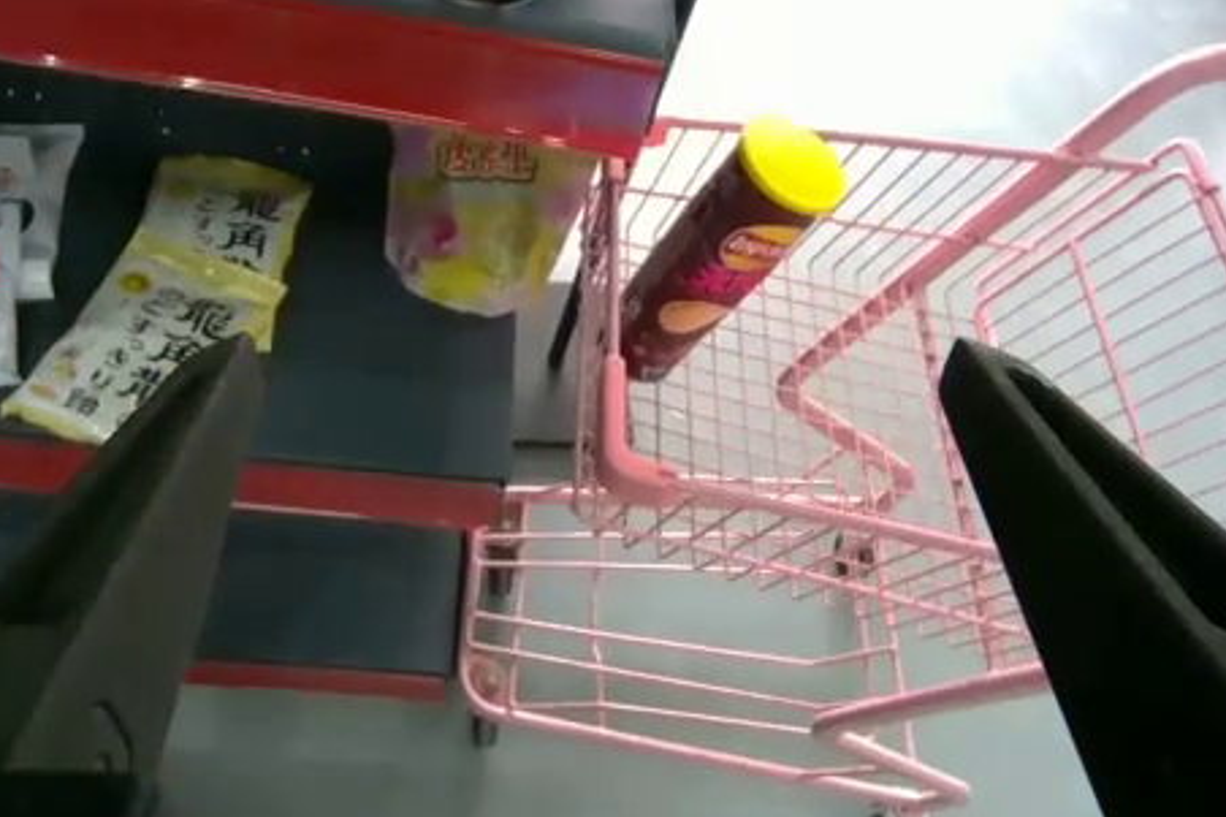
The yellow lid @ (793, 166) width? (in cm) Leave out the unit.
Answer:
6.2
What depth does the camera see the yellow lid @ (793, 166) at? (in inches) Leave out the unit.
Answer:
19.3
